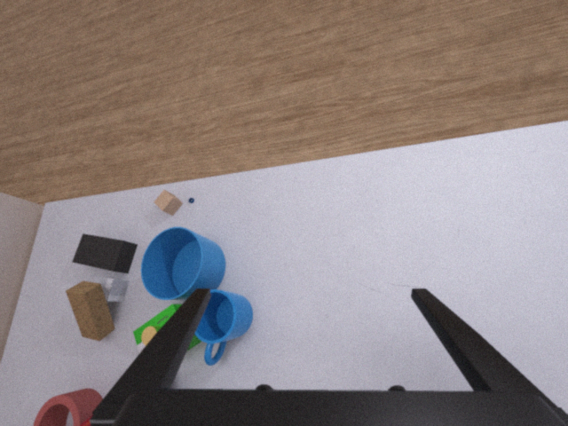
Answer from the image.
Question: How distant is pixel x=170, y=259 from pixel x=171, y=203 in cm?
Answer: 11

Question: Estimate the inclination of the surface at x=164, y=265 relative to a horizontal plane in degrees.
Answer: 88

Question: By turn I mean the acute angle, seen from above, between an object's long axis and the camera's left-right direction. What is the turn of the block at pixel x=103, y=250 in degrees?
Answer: 12

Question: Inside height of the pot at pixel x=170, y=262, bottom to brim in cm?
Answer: 7

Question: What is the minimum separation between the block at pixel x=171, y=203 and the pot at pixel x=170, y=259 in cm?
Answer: 7

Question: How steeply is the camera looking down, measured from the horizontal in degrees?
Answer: 64

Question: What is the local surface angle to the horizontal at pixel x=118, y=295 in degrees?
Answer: 90

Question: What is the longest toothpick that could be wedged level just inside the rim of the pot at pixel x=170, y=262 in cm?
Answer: 11

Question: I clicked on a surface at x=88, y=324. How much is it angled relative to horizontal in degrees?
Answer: 36

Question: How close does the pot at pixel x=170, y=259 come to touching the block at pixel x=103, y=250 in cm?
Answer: 10

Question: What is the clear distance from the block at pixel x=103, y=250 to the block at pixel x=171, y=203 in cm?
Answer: 9

